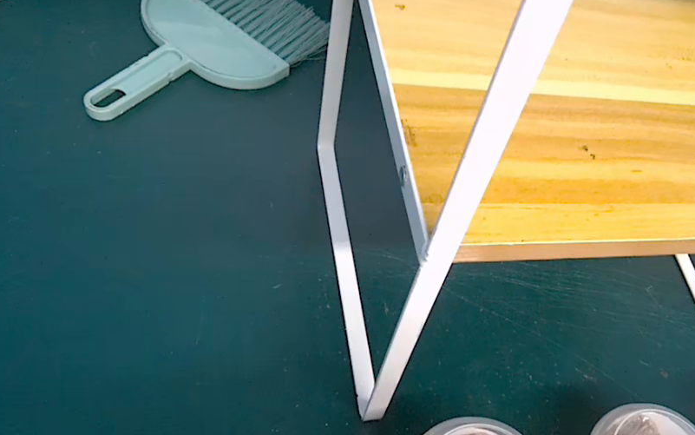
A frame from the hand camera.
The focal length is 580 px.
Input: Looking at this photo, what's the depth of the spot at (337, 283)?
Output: 0.374 m
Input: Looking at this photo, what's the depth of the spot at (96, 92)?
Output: 0.426 m
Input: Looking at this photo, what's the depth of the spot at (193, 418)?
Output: 0.316 m
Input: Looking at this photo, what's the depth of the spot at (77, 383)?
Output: 0.320 m
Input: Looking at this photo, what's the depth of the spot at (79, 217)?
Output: 0.377 m
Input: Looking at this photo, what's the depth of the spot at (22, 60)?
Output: 0.441 m
